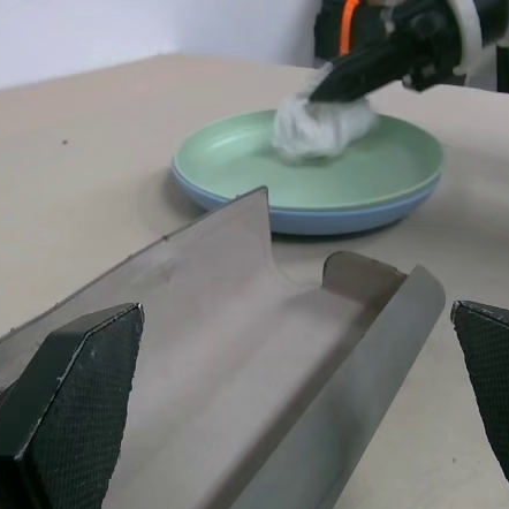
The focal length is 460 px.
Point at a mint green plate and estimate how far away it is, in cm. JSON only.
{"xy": [237, 145], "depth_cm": 39.2}
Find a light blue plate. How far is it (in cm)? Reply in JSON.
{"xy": [352, 217], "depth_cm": 26.7}
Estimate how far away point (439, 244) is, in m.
0.28
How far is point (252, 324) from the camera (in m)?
0.21
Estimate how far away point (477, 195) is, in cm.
33.8
